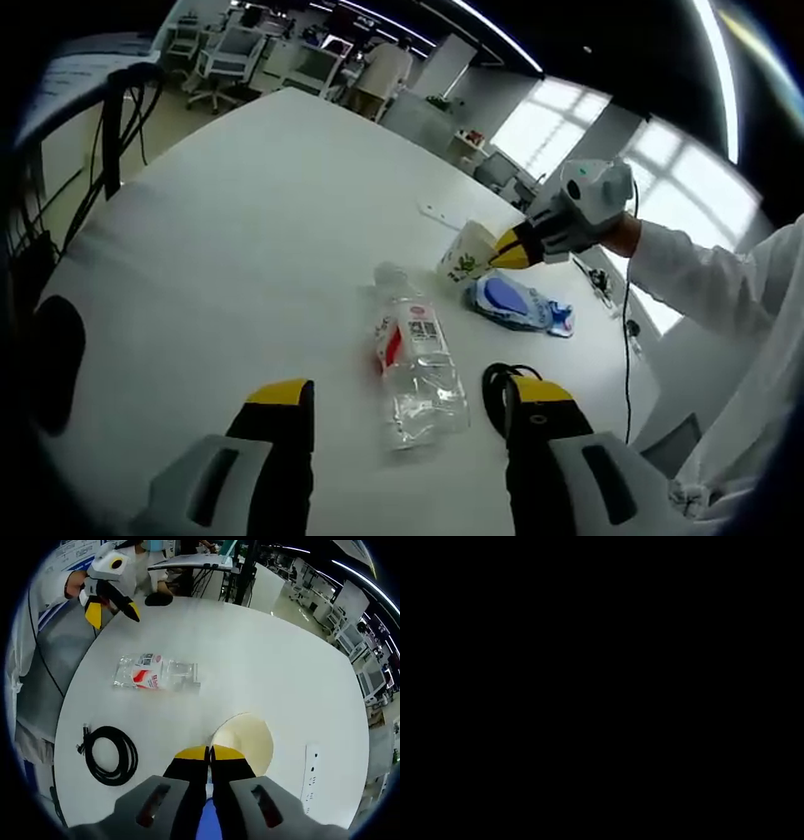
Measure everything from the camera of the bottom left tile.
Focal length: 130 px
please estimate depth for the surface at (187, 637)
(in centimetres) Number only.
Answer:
29.3
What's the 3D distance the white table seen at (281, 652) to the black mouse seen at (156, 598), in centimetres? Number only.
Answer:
42.9
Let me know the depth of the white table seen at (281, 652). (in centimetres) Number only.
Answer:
31.3
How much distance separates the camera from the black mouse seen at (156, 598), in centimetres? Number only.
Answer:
35.2
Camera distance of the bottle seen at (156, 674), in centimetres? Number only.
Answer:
18.2
